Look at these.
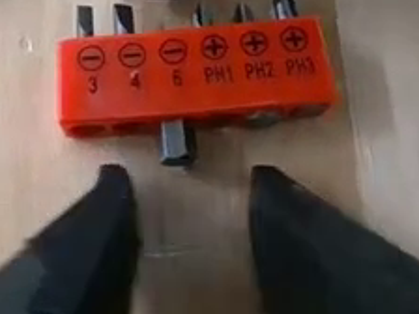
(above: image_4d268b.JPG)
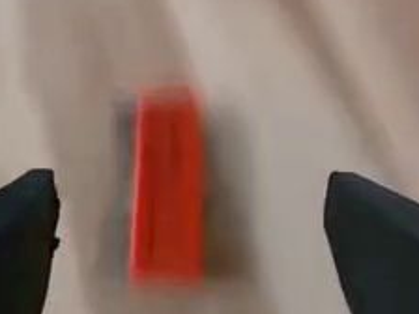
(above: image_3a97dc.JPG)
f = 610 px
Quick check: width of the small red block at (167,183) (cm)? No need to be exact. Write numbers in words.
two centimetres
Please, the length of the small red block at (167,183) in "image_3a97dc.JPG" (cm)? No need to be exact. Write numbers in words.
five centimetres
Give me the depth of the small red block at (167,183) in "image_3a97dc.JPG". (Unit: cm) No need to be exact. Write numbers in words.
sixteen centimetres
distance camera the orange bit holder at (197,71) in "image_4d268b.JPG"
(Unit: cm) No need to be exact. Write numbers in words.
eleven centimetres
